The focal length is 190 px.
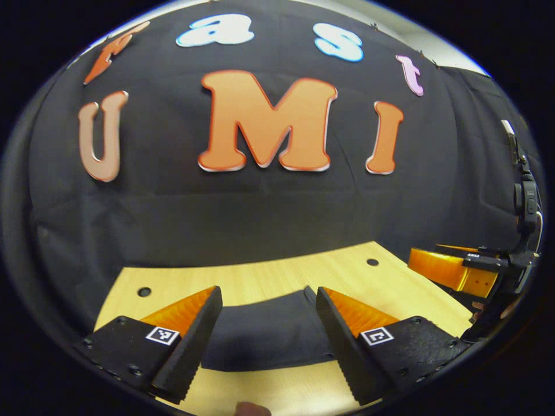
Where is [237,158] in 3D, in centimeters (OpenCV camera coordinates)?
(-8.1, -11.4, 35.6)

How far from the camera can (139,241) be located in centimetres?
36.1

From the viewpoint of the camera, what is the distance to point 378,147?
1.325 feet

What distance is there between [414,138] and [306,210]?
42.1 centimetres

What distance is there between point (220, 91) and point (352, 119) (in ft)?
0.990

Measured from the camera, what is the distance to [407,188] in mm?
479

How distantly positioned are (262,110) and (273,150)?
9.9 cm

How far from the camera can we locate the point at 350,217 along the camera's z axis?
0.504 m

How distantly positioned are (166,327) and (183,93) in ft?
1.301

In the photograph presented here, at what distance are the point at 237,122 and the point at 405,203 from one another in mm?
560

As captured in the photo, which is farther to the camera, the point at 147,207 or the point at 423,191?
the point at 423,191

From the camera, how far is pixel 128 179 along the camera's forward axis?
0.953ft

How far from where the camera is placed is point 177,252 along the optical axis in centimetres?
40.8

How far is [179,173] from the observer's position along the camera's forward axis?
33.0 centimetres

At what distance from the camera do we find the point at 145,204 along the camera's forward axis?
33.0 centimetres

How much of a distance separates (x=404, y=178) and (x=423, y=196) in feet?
0.538

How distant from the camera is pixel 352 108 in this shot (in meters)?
0.356

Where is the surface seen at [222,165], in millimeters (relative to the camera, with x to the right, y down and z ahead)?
(-109, -98, 353)

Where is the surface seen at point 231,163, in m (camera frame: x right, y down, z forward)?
(-0.093, -0.104, 0.357)

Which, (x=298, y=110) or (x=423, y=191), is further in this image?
(x=423, y=191)

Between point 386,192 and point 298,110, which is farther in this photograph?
point 386,192
